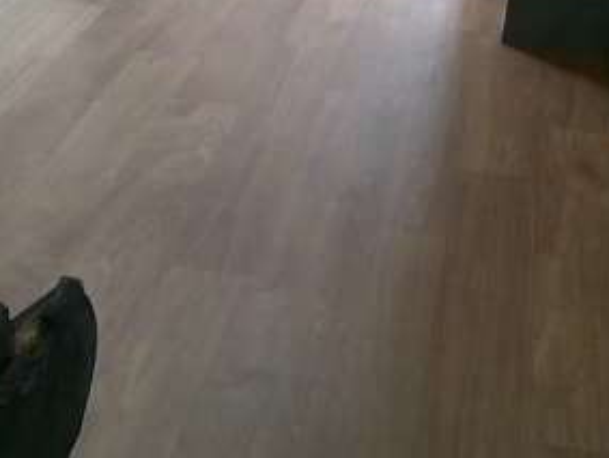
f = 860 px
In the real scene, the spot at pixel (332, 104) and the spot at pixel (515, 33) are separated by 1.0 ft, point to point.
Between the spot at pixel (534, 201) and the spot at pixel (440, 63), the distance is 1.1 ft.
The straight-line distance between the spot at pixel (246, 162) and the spot at pixel (480, 31) is 1.6 ft.
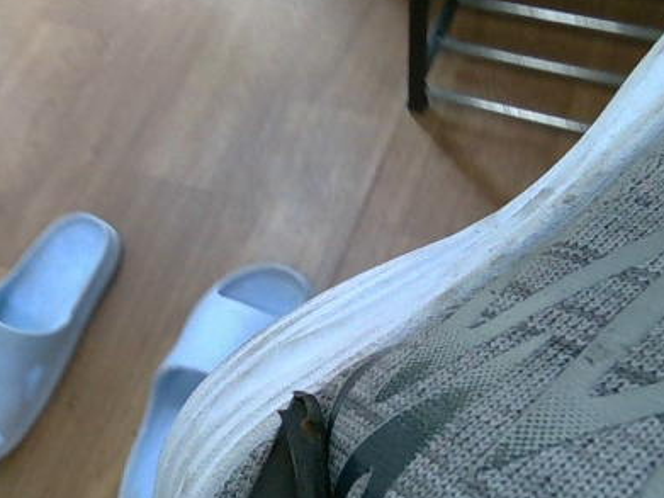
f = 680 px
In the real scene, the spot at pixel (325, 184) and the spot at pixel (545, 376) are separated by 1.9 ft, point to point.
Between the spot at pixel (199, 492) and the spot at pixel (250, 242), the distance is 1.7 ft.
The straight-line distance between the spot at pixel (359, 286) and the spot at pixel (347, 497) is 0.3 ft.
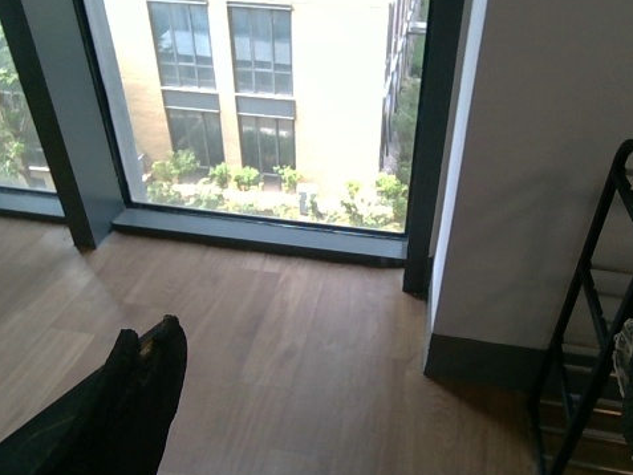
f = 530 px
In the real scene, the spot at pixel (5, 369) and the spot at pixel (35, 202) are separated by 1.8 ft, point to point.
Between the spot at pixel (420, 376) and the spot at pixel (9, 36), the distance is 3.3 ft.
The straight-line distance between the spot at pixel (124, 145) and the spot at pixel (227, 349) is 1.9 ft.
